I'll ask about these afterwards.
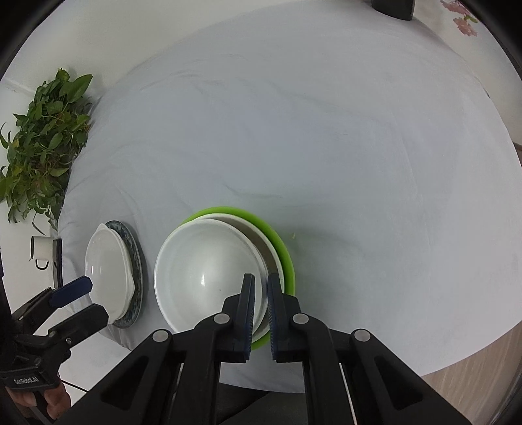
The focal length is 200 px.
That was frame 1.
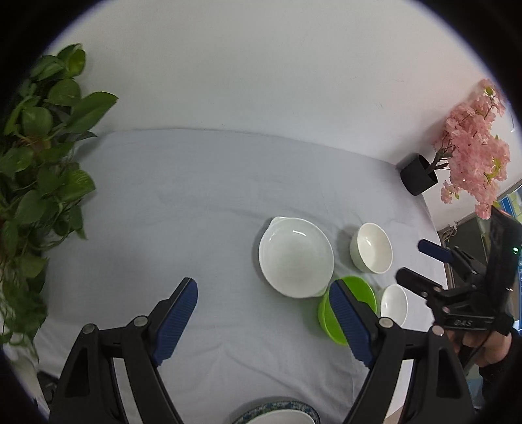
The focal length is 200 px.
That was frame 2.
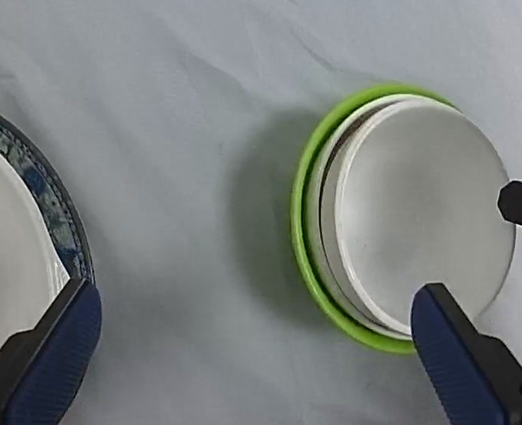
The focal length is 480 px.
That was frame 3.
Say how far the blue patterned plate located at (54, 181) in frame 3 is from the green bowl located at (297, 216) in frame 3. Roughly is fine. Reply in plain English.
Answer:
The 3D distance between the blue patterned plate located at (54, 181) in frame 3 and the green bowl located at (297, 216) in frame 3 comes to 111 millimetres.
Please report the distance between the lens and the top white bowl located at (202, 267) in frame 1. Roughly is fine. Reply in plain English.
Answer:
The depth of the top white bowl located at (202, 267) in frame 1 is 179 millimetres.
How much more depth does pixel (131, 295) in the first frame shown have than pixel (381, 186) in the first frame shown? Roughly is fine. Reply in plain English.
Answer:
Along the viewing axis, pixel (131, 295) in the first frame shown lies beyond pixel (381, 186) in the first frame shown by 82 millimetres.
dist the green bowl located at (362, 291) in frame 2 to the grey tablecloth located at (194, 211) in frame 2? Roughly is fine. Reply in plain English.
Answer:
Going straight from the green bowl located at (362, 291) in frame 2 to the grey tablecloth located at (194, 211) in frame 2 covers 345 millimetres.
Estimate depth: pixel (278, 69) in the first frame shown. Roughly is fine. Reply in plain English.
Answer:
The distance between the lens and pixel (278, 69) in the first frame shown is 274 millimetres.
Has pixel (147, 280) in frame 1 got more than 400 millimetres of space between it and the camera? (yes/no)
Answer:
No
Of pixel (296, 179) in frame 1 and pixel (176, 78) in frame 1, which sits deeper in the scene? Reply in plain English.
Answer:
Depth comparison of pixel (296, 179) in frame 1 and pixel (176, 78) in frame 1: the farther is pixel (176, 78) in frame 1.
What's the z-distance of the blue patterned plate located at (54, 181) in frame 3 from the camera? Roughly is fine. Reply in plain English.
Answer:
The distance from the camera to the blue patterned plate located at (54, 181) in frame 3 is 196 millimetres.
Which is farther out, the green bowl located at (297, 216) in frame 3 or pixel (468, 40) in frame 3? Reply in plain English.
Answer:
When the green bowl located at (297, 216) in frame 3 and pixel (468, 40) in frame 3 are compared by camera distance, the farther is pixel (468, 40) in frame 3.
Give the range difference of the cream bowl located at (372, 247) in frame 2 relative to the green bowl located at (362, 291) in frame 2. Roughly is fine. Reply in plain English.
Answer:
Relative to the green bowl located at (362, 291) in frame 2, the cream bowl located at (372, 247) in frame 2 is further back by 92 millimetres.
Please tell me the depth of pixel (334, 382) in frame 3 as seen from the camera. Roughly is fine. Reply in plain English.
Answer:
The camera sees pixel (334, 382) in frame 3 at a depth of 250 millimetres.
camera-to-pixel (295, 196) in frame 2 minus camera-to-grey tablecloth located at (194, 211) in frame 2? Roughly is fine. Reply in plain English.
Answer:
Compared with the grey tablecloth located at (194, 211) in frame 2, pixel (295, 196) in frame 2 is farther from the lens by 71 millimetres.
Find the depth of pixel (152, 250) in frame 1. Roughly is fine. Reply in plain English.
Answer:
Pixel (152, 250) in frame 1 sits 293 millimetres from the camera.
